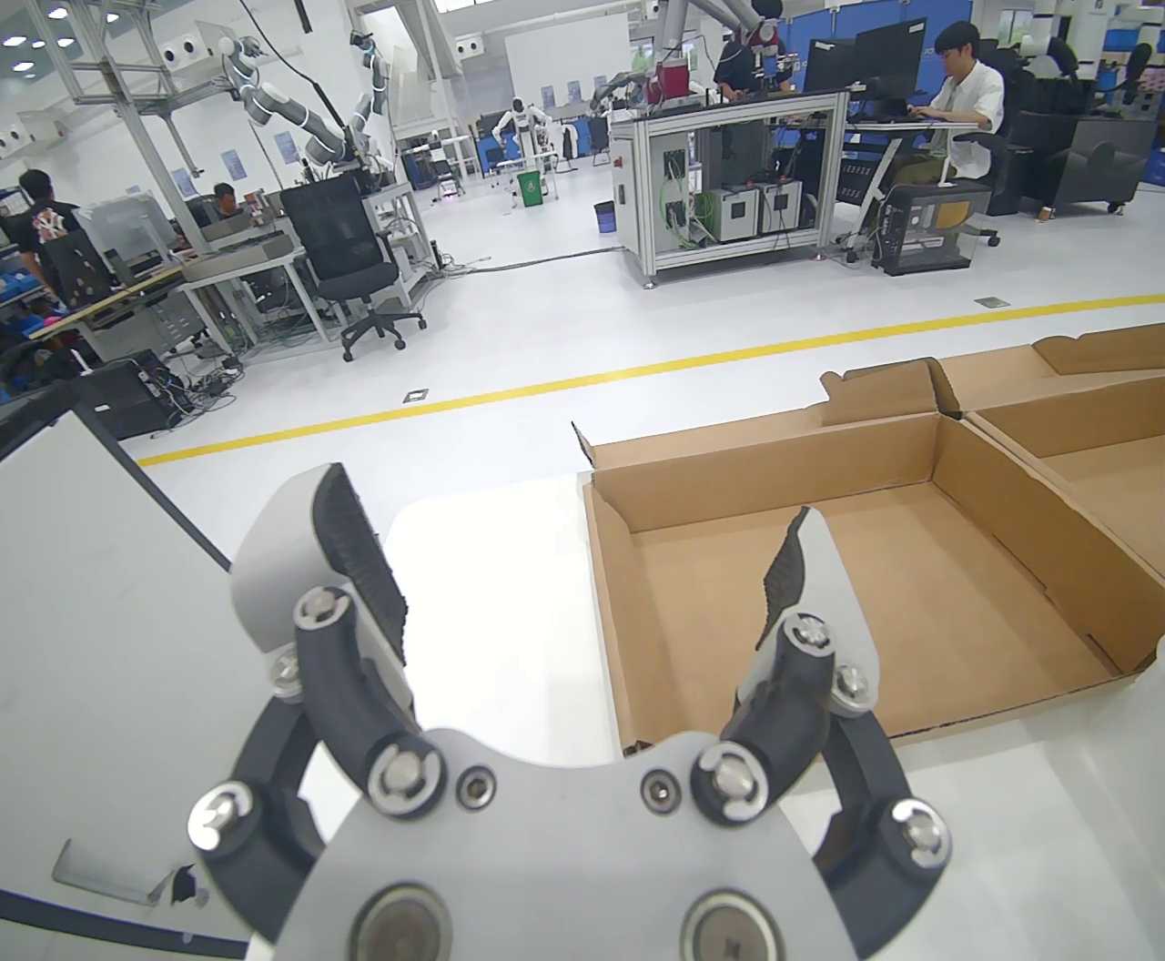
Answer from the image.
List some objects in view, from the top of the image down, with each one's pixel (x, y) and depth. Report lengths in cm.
whiteboard: [553, 56]; 498.2 cm
black computer monitor: [886, 59]; 216.0 cm
black computer monitor: [831, 61]; 250.6 cm
white desk: [512, 167]; 612.2 cm
black armchair: [996, 179]; 271.5 cm
green bin: [530, 182]; 561.8 cm
blue bin: [604, 211]; 407.6 cm
black computer tower: [920, 227]; 245.3 cm
black office chair: [349, 260]; 288.6 cm
black computer tower: [136, 394]; 265.4 cm
open cardboard box: [981, 590]; 29.8 cm

